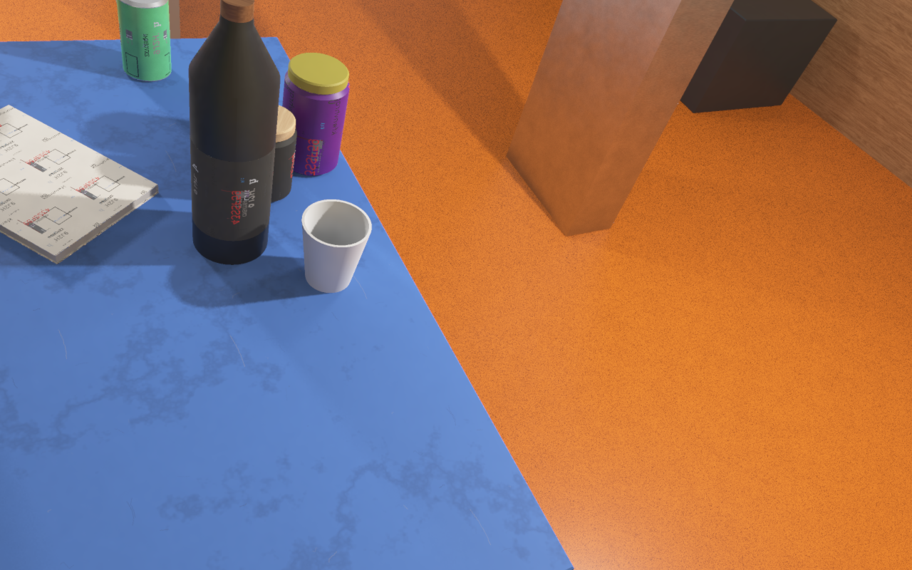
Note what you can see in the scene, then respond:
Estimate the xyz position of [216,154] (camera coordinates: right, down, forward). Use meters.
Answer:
(-0.246, -0.134, 0.737)

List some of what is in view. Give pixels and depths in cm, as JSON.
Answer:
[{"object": "cup", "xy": [334, 229], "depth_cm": 86.5}, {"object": "jar", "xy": [316, 110], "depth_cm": 91.2}]

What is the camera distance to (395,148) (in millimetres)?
2295

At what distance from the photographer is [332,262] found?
2.663 ft

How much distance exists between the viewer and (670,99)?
1921mm

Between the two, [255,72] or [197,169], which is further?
[197,169]

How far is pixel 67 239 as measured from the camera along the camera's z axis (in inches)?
31.55

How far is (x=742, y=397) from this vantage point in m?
1.922

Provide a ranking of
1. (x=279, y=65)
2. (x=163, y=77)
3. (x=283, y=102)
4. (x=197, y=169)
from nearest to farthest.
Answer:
(x=197, y=169)
(x=283, y=102)
(x=163, y=77)
(x=279, y=65)

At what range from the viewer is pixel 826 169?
2904 millimetres

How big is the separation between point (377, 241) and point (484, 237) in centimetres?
118.4

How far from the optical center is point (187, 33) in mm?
2446

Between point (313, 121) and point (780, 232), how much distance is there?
2061 mm

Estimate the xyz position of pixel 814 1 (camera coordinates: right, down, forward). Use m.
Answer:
(1.559, -1.234, 3.119)

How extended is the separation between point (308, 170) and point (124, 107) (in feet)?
0.903

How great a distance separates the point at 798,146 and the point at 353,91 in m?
1.851

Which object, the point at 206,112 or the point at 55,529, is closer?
the point at 55,529

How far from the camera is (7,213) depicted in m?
0.806
